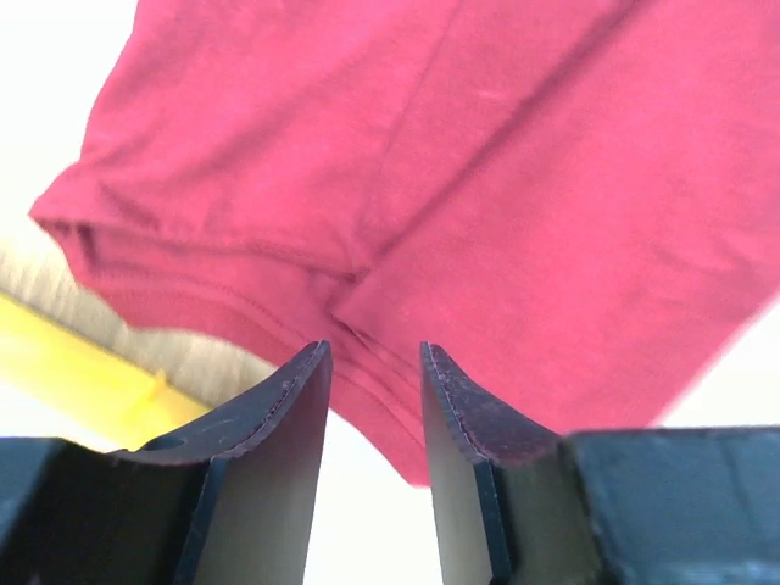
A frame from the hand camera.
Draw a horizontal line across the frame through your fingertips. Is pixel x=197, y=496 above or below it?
In the frame, pixel x=197, y=496 is below the fingertips.
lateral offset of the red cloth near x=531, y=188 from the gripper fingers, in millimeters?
In the left-right direction, the red cloth near x=531, y=188 is displaced from the claw by 59 millimeters right.
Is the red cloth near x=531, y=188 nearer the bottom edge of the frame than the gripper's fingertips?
No.
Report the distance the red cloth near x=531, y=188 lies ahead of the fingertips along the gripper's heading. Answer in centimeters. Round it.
The remaining forward travel before the fingers are even with the red cloth near x=531, y=188 is 7 centimeters.
